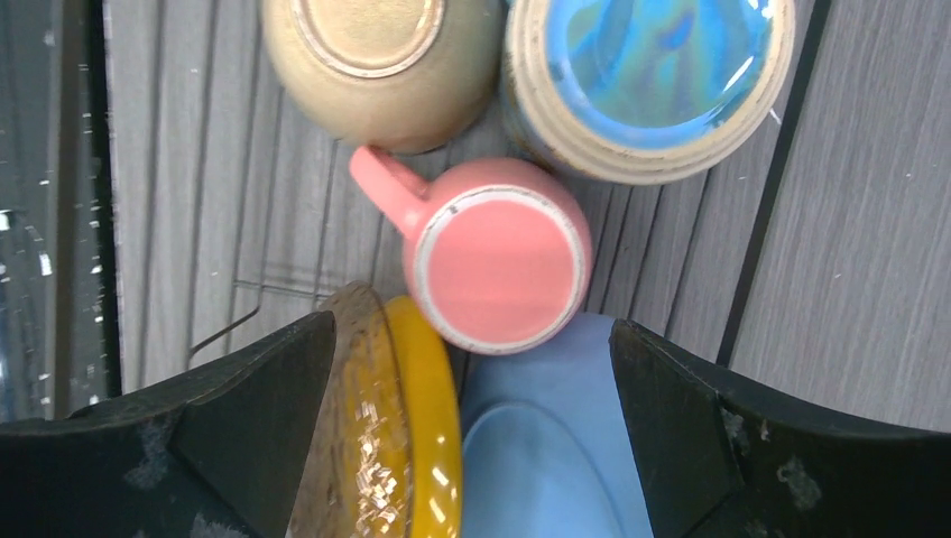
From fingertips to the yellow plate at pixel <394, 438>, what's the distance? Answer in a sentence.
The straight-line distance between the gripper tips and the yellow plate at pixel <394, 438> is 2.7 inches.

